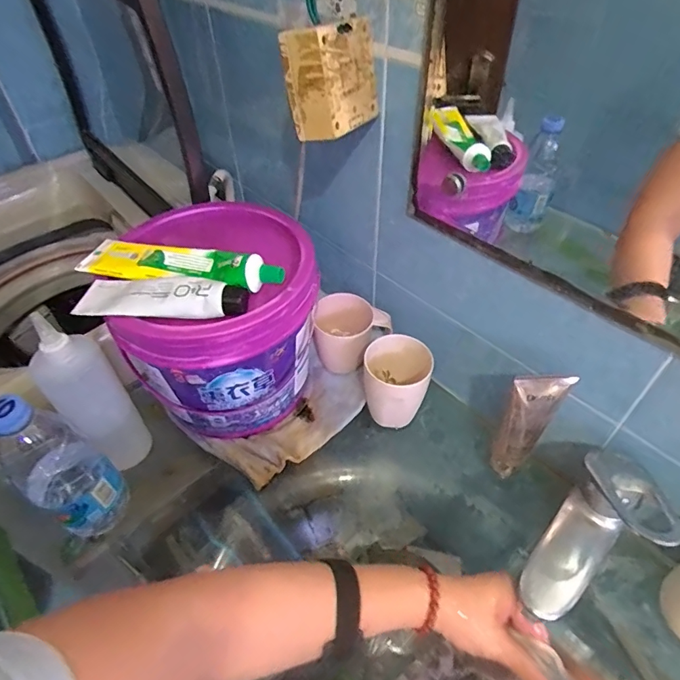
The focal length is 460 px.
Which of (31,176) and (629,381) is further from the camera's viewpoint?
(31,176)

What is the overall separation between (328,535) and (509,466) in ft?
0.758

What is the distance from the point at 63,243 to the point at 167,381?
834mm

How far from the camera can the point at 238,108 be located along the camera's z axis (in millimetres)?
757

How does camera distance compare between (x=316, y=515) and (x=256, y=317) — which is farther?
(x=316, y=515)

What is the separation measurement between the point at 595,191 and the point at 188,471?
6.200 ft

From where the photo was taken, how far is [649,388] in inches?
15.75

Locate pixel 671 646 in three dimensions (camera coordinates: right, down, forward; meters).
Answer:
(0.309, 0.286, 0.429)

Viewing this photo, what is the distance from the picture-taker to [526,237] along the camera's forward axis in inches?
35.40

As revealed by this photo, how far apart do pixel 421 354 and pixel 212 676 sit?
1.206 feet

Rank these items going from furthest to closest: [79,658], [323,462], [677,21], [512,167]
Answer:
[677,21] > [512,167] > [323,462] > [79,658]

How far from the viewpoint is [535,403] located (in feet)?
1.465

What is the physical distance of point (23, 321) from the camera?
42.25 inches

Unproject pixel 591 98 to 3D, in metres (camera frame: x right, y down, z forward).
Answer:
(0.932, -0.894, 1.706)

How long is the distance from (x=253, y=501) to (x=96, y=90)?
3.231 feet

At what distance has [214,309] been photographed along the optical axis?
0.430 m

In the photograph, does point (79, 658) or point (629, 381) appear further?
point (629, 381)

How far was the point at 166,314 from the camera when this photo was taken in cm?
43.2

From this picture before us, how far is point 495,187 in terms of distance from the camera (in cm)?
61.4

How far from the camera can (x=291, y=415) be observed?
23.32 inches

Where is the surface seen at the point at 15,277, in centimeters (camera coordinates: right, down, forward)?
(-72.9, -13.9, 103.4)

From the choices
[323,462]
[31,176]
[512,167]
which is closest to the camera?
[323,462]

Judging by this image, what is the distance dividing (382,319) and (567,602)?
34.7cm
